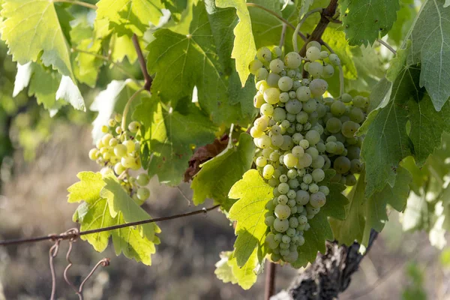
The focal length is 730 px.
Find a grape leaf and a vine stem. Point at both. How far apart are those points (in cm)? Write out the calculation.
Grape leaf: at (249, 214), depth ≈ 67.7 cm
Vine stem: at (340, 69), depth ≈ 73.2 cm
Offset across the image ≈ 16.8 cm
Depth offset = 73.2 − 67.7 = 5.5 cm
Total distance = √(offset across the image² + depth offset²) = √(16.8² + 5.5²) = 17.7 cm
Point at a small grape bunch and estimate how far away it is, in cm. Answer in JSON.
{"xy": [301, 140], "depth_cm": 64.6}
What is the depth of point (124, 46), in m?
0.924
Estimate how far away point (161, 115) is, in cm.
78.6
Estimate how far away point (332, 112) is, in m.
0.719
